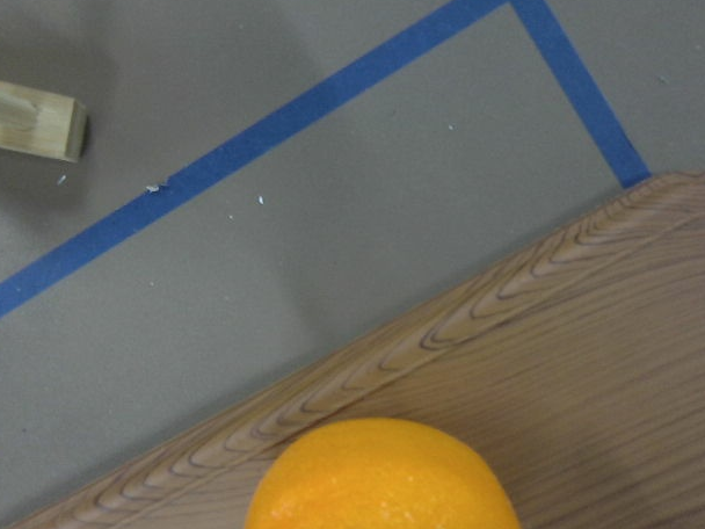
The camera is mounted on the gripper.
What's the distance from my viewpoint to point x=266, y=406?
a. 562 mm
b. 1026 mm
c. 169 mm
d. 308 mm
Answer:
c
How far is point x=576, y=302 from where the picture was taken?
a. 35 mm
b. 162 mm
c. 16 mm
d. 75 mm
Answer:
b
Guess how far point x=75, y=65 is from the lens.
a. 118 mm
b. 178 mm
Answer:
b
